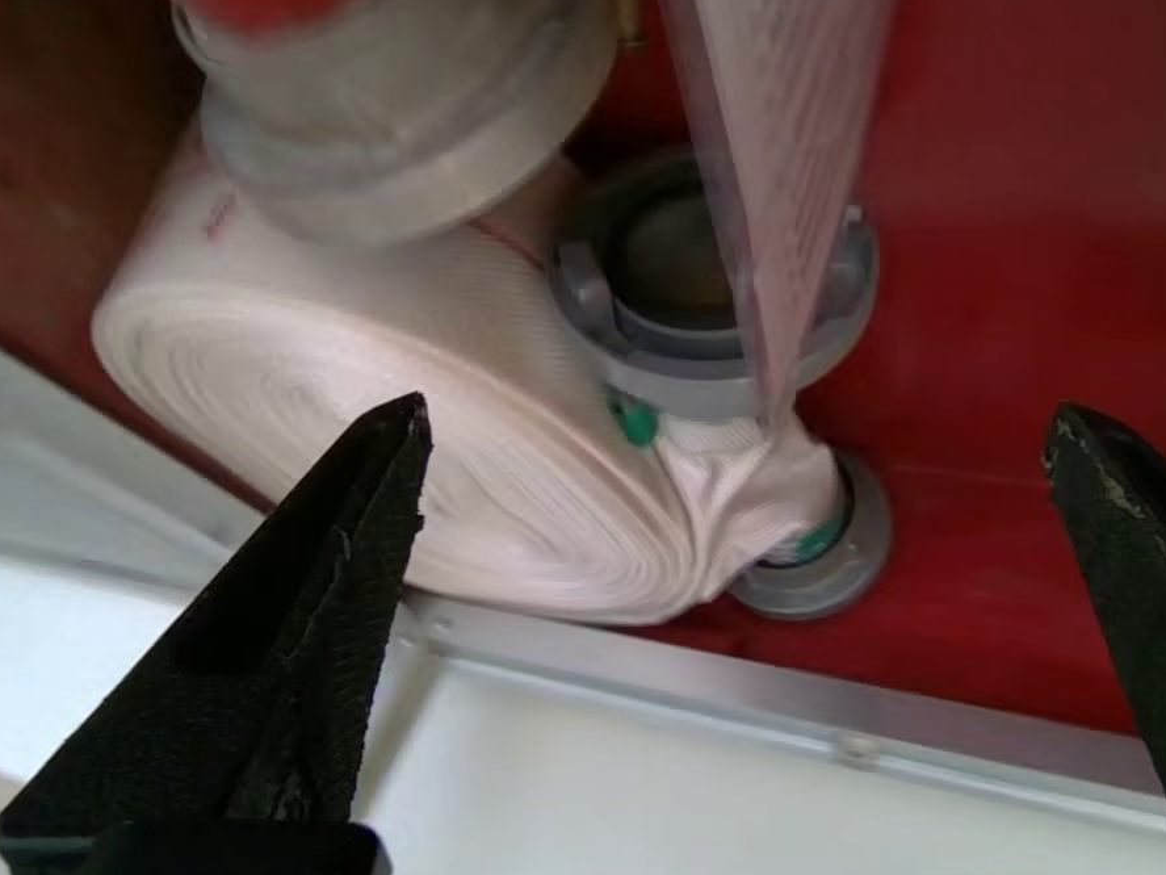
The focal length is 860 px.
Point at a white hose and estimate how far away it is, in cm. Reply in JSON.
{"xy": [264, 333], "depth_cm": 26.1}
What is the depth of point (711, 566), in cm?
42.1
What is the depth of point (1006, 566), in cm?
49.0
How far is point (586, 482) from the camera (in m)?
0.315
